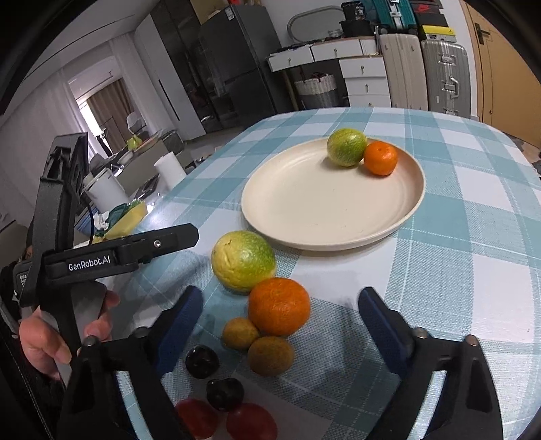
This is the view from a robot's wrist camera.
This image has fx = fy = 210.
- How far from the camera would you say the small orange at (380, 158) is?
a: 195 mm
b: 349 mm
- a
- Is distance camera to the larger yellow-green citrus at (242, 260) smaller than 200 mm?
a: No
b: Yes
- b
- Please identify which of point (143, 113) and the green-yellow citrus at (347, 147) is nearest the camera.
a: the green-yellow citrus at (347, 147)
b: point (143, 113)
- a
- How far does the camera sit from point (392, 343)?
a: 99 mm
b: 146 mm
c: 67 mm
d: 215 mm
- c
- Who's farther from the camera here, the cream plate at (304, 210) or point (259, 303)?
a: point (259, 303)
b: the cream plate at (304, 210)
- b
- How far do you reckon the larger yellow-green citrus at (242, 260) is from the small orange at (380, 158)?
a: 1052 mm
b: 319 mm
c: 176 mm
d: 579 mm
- c
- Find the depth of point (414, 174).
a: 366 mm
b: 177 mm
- b
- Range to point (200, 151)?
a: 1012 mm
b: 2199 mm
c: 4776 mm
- b
